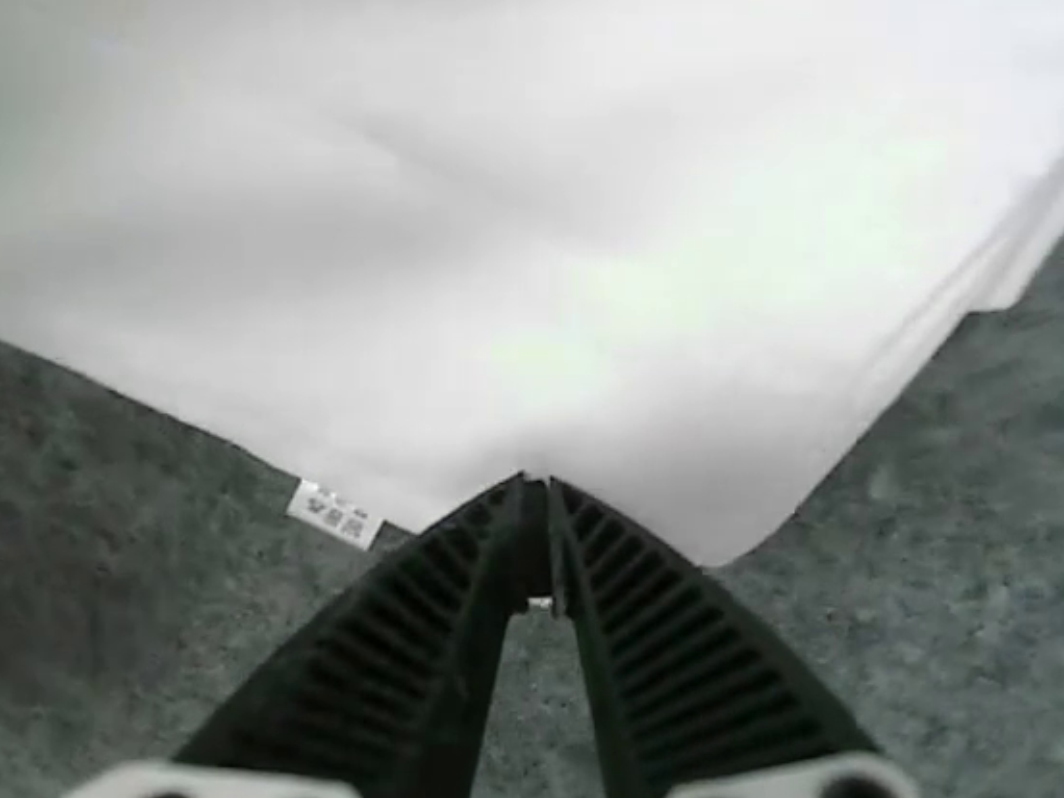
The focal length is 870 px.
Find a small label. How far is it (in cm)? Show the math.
Position in the image: (316, 506)
Edges: (295, 496), (375, 535)
Size in pixels = √((375 − 295)² + (535 − 496)²) = 89 px
Physical size ≈ 1.6 cm
Distance from the camera = focal length × physical size ÷ size in pixels = 870 × 1.6 ÷ 89 = 15.6 cm
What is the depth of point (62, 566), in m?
0.172
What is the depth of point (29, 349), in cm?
14.9
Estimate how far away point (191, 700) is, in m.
0.188
